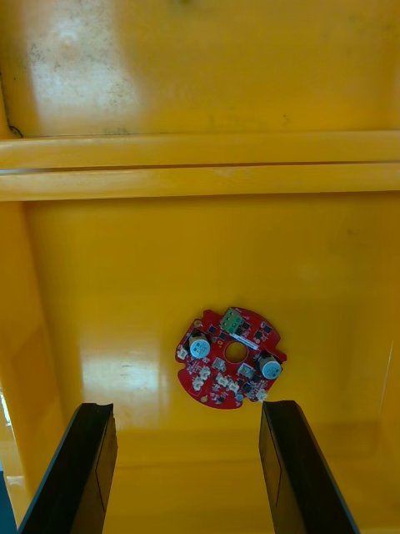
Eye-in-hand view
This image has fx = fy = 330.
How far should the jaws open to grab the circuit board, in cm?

~8.8 cm

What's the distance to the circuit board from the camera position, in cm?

~27.4 cm

